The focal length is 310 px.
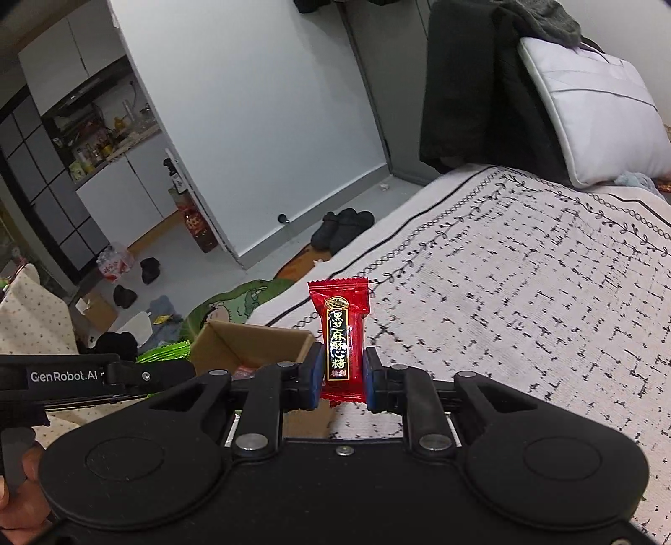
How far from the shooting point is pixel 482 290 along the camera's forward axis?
1.128ft

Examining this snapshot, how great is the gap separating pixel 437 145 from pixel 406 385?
54.5cm

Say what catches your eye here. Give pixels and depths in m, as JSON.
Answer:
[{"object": "kitchen nook", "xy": [97, 138], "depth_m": 1.806}, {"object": "red candy", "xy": [342, 336], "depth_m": 0.141}]

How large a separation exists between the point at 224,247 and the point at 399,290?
1304 millimetres

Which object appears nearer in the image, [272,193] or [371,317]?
[371,317]

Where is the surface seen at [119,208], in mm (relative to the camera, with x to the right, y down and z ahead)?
(-1695, -514, 1890)

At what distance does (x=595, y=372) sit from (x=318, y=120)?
1378 millimetres

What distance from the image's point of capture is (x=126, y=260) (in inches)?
73.62

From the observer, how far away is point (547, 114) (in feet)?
1.28

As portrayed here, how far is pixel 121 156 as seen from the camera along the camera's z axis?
5.701 ft

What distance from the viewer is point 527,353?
0.27 m

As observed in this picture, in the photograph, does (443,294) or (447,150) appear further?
(447,150)

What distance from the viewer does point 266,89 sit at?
3.617ft

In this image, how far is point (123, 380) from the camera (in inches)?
4.01

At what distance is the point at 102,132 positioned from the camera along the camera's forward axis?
1.83 meters

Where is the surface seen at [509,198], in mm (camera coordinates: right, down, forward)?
(262, -122, 438)

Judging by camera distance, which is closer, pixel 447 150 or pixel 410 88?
pixel 447 150

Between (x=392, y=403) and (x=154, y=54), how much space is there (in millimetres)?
1318
